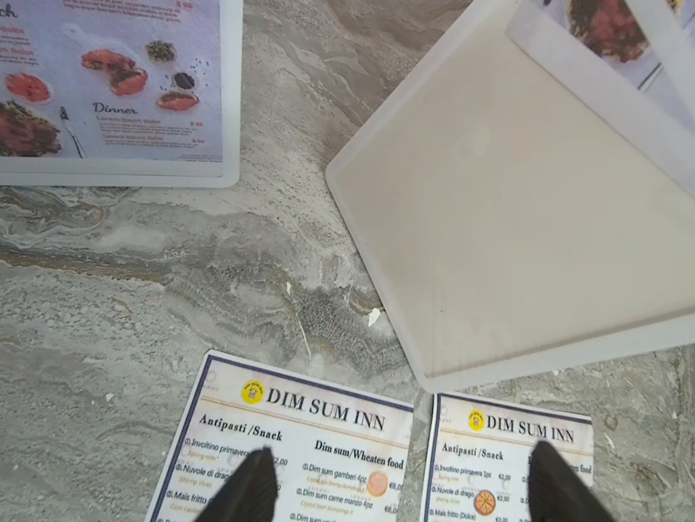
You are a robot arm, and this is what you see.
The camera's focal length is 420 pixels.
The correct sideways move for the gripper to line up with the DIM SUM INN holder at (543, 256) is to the right.
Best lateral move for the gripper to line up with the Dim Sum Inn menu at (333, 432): left.
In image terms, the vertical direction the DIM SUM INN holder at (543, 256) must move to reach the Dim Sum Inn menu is down.
